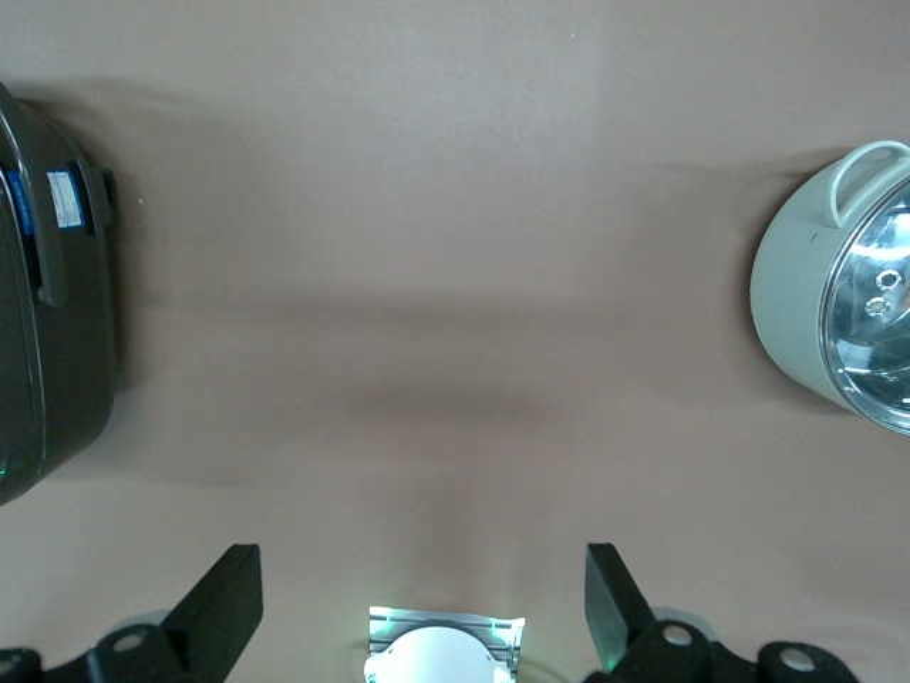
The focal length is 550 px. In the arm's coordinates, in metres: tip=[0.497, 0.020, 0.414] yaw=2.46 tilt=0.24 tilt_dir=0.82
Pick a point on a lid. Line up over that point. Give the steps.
Lid: pixel (868, 298)
Spot straight below the gripper: (454, 276)
Offset right in the image ≈ 0.334 m
Offset up in the image ≈ 0.002 m
Image right, in the arm's axes = (cos(yaw), sin(yaw)) = (cos(2.46), sin(2.46)) = (-0.777, 0.630)
Image up, in the arm's axes = (-sin(yaw), cos(yaw)) = (-0.630, -0.777)
Move = offset right × image right + offset up × image up = 0.334 × (-0.777, 0.630) + 0.002 × (-0.630, -0.777) = (-0.261, 0.209) m
New position = tip + move = (0.497, 0.020) + (-0.261, 0.209) = (0.236, 0.229) m
Distance to move = √((-0.261)² + 0.209²) = 0.334 m
Lined up to begin with (within 0.02 m)? 0.334 ≥ 0.02, so no
